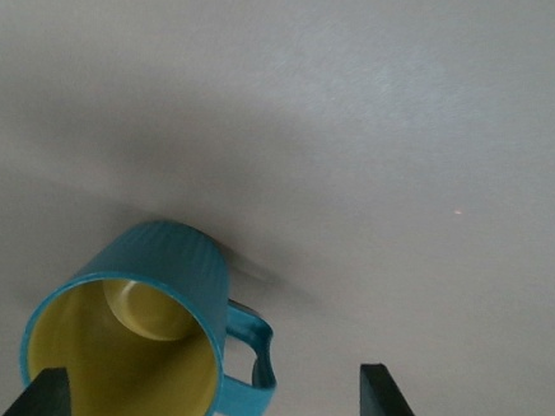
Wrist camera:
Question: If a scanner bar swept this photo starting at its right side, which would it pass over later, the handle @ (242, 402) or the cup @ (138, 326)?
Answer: the cup

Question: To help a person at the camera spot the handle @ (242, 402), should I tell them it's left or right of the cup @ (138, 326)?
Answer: right

